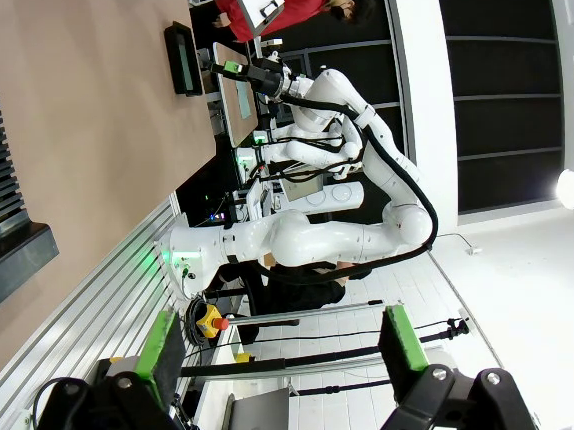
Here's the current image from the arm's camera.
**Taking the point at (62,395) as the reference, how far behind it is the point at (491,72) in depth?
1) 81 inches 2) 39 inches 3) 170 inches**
3) 170 inches

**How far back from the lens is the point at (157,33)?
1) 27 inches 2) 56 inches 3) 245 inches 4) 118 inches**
1) 27 inches

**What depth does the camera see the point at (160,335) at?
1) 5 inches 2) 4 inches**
1) 5 inches

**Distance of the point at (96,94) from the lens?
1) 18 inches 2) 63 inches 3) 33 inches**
1) 18 inches

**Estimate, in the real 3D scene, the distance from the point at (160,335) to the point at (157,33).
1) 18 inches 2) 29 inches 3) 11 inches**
2) 29 inches

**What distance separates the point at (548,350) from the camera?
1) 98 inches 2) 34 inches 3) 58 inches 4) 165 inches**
1) 98 inches

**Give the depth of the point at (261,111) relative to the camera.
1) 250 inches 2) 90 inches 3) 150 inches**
3) 150 inches

